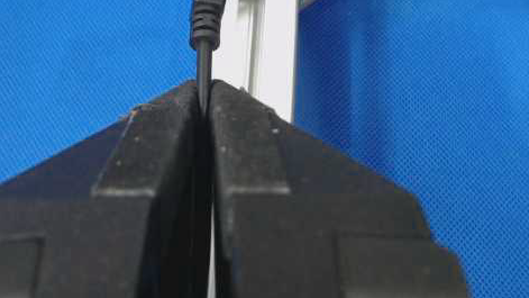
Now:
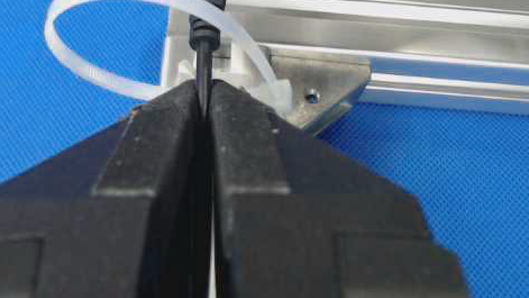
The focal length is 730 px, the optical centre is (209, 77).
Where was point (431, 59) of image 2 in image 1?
out of view
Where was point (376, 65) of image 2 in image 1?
out of view
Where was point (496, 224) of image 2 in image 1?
[486, 60]
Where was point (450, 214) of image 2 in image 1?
[448, 51]
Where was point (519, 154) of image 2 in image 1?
[508, 8]
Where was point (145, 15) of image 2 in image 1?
out of view
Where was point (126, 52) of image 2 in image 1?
out of view
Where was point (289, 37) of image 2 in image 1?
out of view
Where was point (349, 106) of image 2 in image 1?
out of view
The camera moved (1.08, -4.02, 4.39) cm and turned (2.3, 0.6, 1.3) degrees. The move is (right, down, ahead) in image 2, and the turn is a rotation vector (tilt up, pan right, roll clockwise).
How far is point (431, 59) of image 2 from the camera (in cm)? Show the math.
Match in image 1: out of view, so can't triangulate
Depth by eye ≈ 20.2 cm
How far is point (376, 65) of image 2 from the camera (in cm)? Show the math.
Match in image 1: out of view, so can't triangulate
Depth by eye ≈ 20.7 cm
